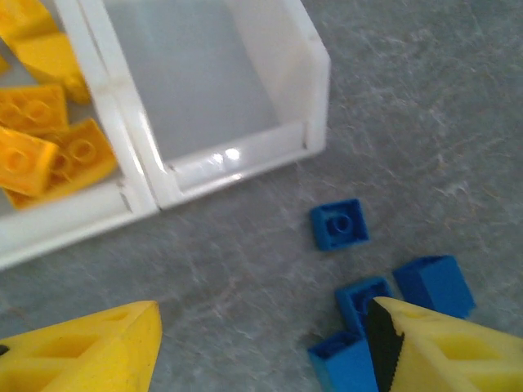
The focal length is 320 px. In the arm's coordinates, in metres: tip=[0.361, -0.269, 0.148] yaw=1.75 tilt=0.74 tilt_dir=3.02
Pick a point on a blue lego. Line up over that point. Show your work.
Blue lego: at (431, 282)
Spot straight below the gripper: (212, 295)
Error right in the picture ≈ 0.146 m
Error up in the picture ≈ 0.007 m
Picture right, in the arm's axes = (cos(yaw), sin(yaw)) = (cos(1.75), sin(1.75)) = (-0.178, 0.984)
Picture up, in the arm's axes = (-sin(yaw), cos(yaw)) = (-0.984, -0.178)
Move = error right × picture right + error up × picture up = 0.146 × (-0.178, 0.984) + 0.007 × (-0.984, -0.178) = (-0.033, 0.142) m
Target = tip + move = (0.361, -0.269) + (-0.033, 0.142) = (0.328, -0.127) m
Length of the move = √((-0.033)² + 0.142²) = 0.146 m
Already lined up (within 0.02 m)? 0.146 ≥ 0.02, so no
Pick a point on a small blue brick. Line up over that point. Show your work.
Small blue brick: at (341, 361)
Spot straight below the gripper: (212, 295)
Error right in the picture ≈ 0.076 m
Error up in the picture ≈ -0.039 m
Picture right, in the arm's axes = (cos(yaw), sin(yaw)) = (cos(1.75), sin(1.75)) = (-0.178, 0.984)
Picture up, in the arm's axes = (-sin(yaw), cos(yaw)) = (-0.984, -0.178)
Move = error right × picture right + error up × picture up = 0.076 × (-0.178, 0.984) + (-0.039) × (-0.984, -0.178) = (0.025, 0.082) m
Target = tip + move = (0.361, -0.269) + (0.025, 0.082) = (0.386, -0.187) m
Length of the move = √(0.025² + 0.082²) = 0.086 m
Already lined up (within 0.02 m)? 0.086 ≥ 0.02, so no
